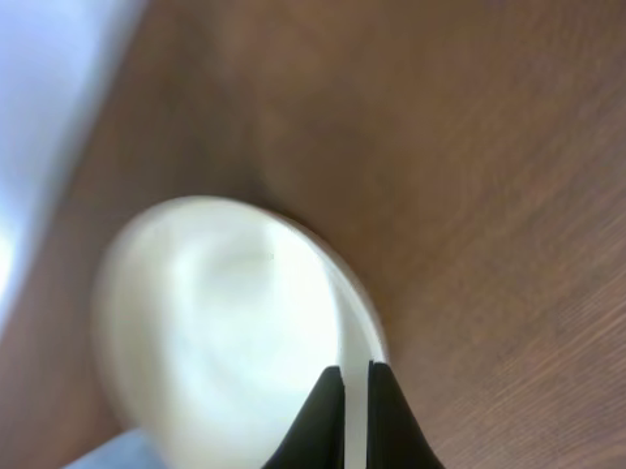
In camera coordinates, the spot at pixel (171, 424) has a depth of 32.2 centimetres.
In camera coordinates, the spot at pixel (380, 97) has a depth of 22.2 centimetres.
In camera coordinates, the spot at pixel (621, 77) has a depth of 17.2 centimetres.
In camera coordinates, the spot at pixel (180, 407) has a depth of 32.2 centimetres.
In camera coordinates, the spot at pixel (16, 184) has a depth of 36.0 centimetres.
